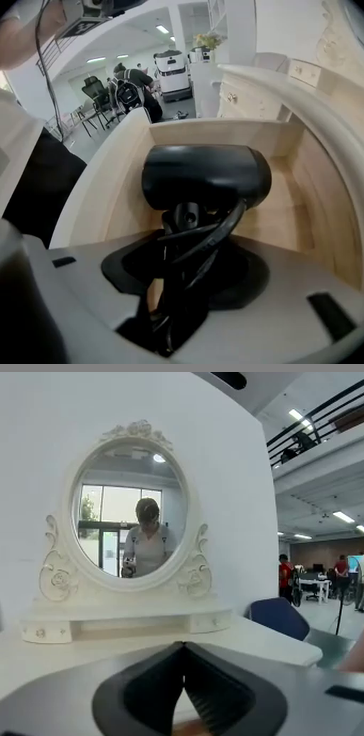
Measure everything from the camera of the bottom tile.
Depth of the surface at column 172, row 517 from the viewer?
~65.3 centimetres
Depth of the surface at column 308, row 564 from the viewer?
~467.6 centimetres
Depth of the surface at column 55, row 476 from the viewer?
~47.0 centimetres
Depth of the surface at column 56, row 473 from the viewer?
~47.2 centimetres
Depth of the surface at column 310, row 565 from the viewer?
~464.8 centimetres
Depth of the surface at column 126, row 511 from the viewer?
~59.6 centimetres
